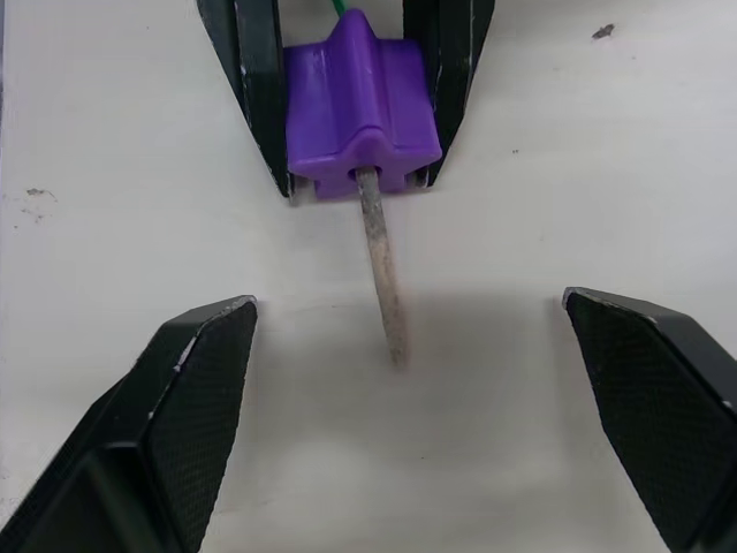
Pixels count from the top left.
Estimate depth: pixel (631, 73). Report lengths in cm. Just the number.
12.6
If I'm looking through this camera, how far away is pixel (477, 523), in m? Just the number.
0.099
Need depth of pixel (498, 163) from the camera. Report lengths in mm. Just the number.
117
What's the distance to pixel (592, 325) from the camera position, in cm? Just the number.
9.0
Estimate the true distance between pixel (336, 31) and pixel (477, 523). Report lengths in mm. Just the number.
111
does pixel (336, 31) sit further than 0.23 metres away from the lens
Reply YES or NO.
NO.
